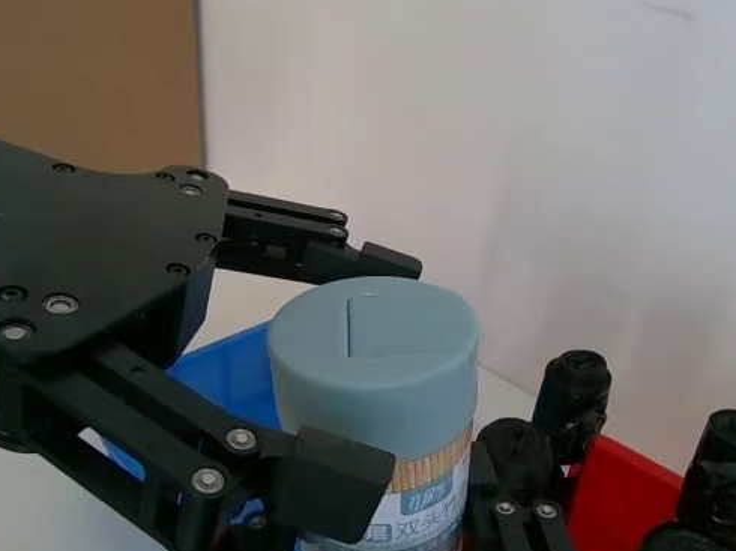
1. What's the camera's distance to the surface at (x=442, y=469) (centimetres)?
About 12.7 centimetres.
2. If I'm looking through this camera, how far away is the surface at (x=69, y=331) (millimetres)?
Estimated at 101 millimetres.
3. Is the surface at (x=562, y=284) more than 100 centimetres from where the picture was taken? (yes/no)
no
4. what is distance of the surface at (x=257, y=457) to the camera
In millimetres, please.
103 millimetres, roughly.
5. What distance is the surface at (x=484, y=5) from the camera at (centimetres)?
The surface at (x=484, y=5) sits about 50.8 centimetres away.
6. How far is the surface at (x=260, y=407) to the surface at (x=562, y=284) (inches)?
About 11.5 inches apart.
